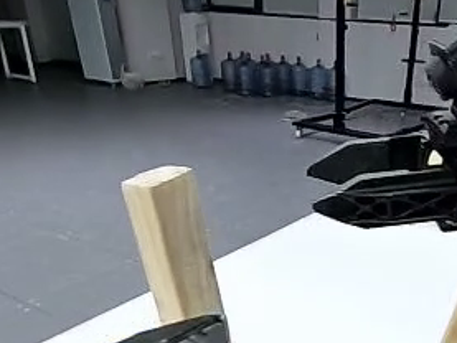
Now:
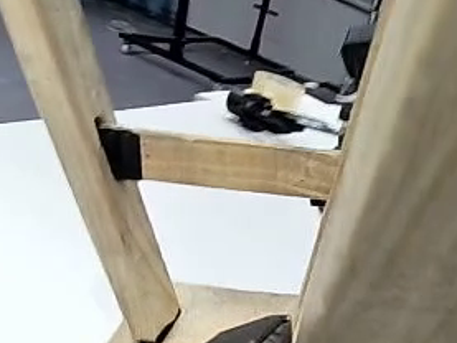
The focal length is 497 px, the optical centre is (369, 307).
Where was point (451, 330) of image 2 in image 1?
moved
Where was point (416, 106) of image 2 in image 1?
moved
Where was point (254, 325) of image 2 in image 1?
moved
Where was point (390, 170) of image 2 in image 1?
moved
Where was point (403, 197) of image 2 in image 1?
moved
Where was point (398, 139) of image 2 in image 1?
moved
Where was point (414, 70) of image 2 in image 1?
moved
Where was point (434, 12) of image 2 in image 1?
moved
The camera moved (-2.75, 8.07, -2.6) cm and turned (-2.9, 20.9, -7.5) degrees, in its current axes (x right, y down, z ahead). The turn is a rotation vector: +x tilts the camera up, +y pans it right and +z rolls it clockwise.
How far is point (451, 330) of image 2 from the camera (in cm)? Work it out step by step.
Match in image 1: it moved, so can't triangulate
Depth ≈ 7.2 cm
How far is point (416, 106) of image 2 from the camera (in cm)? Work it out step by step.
Match in image 1: it moved, so can't triangulate
Depth ≈ 5.5 cm
